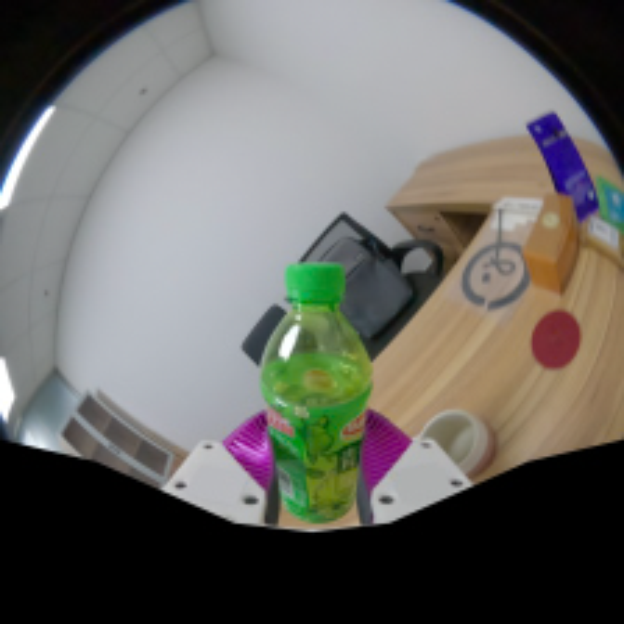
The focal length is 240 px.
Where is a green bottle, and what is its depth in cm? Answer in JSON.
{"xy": [316, 413], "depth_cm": 8.6}
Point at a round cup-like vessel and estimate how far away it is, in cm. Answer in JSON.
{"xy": [455, 444], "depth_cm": 22.7}
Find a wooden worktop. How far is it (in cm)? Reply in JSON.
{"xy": [461, 307], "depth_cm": 38.1}
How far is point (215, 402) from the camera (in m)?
1.79
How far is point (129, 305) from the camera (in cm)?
143.2
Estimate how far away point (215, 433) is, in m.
1.91
